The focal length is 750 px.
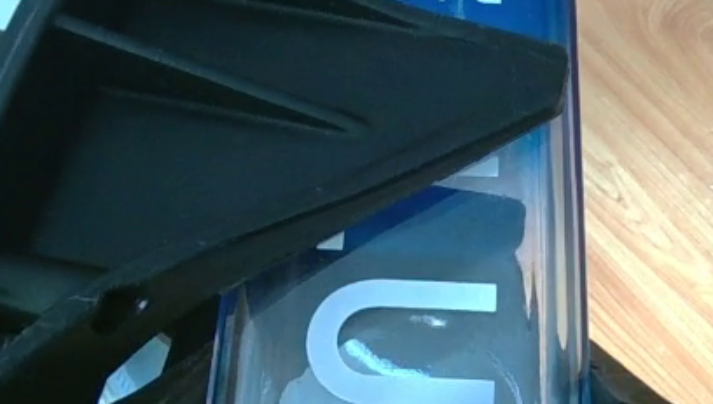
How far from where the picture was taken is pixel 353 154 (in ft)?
0.390

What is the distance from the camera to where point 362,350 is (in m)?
0.120

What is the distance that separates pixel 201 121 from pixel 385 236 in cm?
3.5

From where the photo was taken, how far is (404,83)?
0.124 metres

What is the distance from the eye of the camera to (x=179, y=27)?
13.2 cm

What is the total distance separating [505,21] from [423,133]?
0.035m

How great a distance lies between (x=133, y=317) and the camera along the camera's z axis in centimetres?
10.4

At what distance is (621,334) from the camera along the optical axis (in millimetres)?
380

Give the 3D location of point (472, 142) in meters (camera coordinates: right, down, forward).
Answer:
(0.019, -0.009, 0.119)

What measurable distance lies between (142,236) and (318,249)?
2.8 centimetres

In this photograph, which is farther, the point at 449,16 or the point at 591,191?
the point at 591,191

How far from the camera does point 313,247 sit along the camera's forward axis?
127mm

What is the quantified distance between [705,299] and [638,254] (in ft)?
0.131

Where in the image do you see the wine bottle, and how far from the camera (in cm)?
(436, 362), 11.8 cm

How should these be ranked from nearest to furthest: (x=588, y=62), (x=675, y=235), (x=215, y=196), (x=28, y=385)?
(x=28, y=385)
(x=215, y=196)
(x=675, y=235)
(x=588, y=62)

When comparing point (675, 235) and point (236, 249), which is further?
point (675, 235)

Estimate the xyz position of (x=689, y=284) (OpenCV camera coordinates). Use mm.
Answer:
(162, 40, 348)

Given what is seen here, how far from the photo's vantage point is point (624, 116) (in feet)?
1.192
